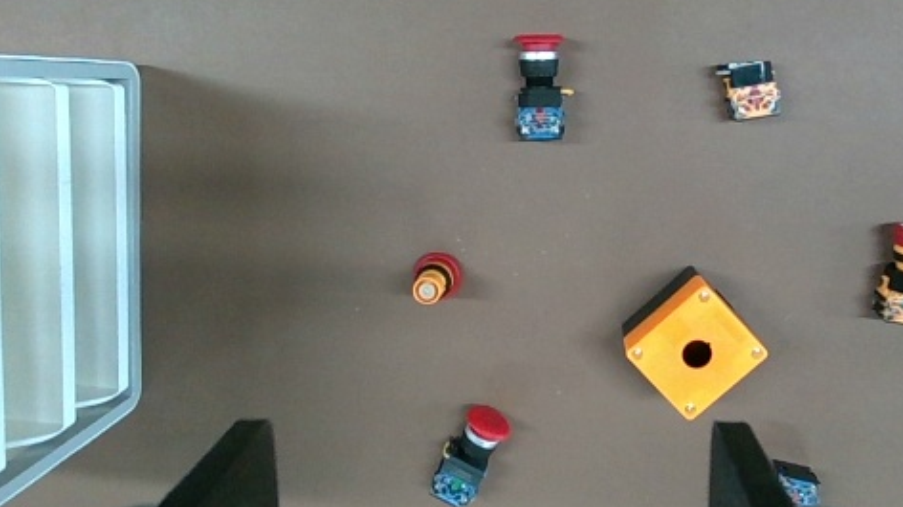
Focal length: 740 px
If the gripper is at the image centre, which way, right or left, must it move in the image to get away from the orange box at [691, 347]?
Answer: left
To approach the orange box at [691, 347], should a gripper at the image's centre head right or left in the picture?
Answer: right
